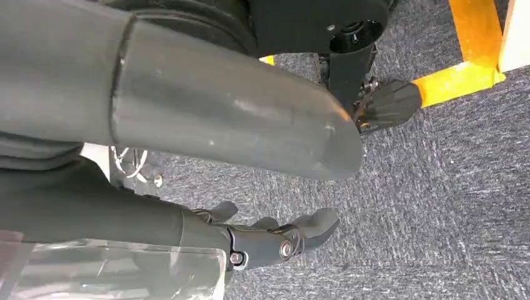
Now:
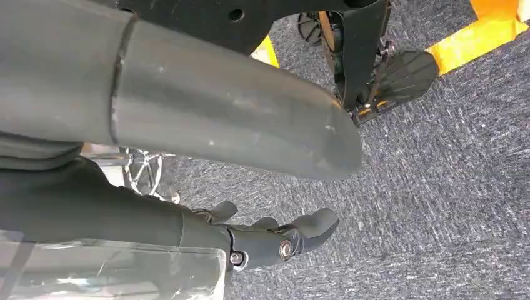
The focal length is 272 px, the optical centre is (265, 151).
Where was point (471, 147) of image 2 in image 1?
[438, 180]
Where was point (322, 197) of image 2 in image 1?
[297, 203]
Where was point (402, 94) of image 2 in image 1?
[384, 119]
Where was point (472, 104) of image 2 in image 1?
[446, 140]
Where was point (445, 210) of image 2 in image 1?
[406, 233]
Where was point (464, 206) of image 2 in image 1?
[423, 232]
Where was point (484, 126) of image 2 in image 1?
[452, 162]
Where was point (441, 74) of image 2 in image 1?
[423, 107]
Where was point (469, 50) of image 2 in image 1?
[451, 89]
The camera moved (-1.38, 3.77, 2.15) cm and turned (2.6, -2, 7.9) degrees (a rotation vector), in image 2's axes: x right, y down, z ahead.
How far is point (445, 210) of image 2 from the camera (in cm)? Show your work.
Match in image 1: (406, 233)
Lens distortion: small
With the camera's turn undone = (406, 233) rotated by (-2.6, 2, -7.9) degrees = (431, 227)
Parallax in y = 227 − 210 = 17 px
Pixels from centre = 227 − 151 = 76 px
Depth = (focal length × move down − pixels from centre × move ahead) / parallax = (272 × 3.77 − 76 × 2.15) / 17 = (1025.44 − 163.4) / 17 = 862.04 / 17 = 50.7 cm
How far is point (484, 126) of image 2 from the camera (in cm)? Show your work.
Match in image 1: (452, 162)
Lens distortion: small
With the camera's turn undone = (452, 162) rotated by (-2.6, 2, -7.9) degrees = (467, 148)
Parallax in y = 148 − 126 = 22 px
Pixels from centre = 148 − 151 = -3 px
Depth = (focal length × move down − pixels from centre × move ahead) / parallax = (272 × 3.77 − (-3) × 2.15) / 22 = (1025.44 − (-6.45)) / 22 = 1031.89 / 22 = 46.9 cm
